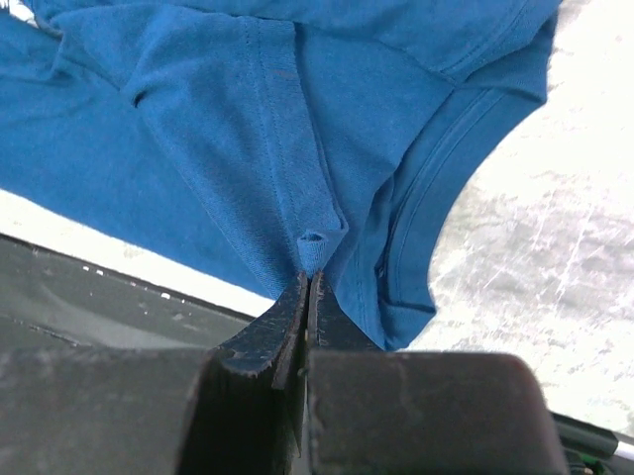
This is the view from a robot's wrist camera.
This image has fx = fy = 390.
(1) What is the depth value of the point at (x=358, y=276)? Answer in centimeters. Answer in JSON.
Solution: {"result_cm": 22.7}
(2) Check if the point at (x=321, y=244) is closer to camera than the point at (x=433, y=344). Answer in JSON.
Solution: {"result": true}
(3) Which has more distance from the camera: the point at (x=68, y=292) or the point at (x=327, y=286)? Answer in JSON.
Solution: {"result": "point at (x=68, y=292)"}
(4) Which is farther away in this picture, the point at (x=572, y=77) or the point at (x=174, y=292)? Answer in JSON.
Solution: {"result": "point at (x=174, y=292)"}
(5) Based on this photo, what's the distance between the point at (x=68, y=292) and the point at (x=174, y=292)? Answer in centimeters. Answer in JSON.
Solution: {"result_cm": 8.6}
